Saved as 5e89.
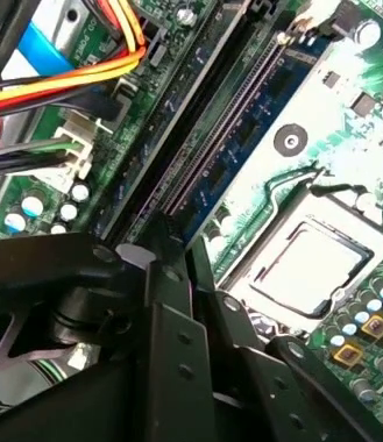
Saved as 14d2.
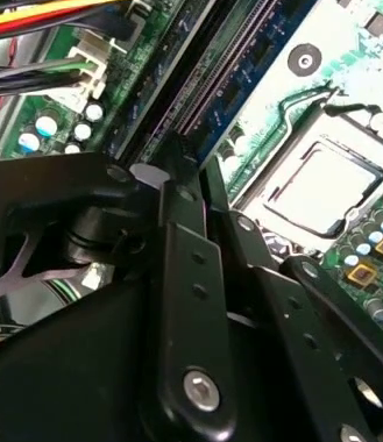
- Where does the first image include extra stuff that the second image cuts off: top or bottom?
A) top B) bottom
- A
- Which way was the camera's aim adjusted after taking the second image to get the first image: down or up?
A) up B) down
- A
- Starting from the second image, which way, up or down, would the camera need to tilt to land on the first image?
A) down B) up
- B
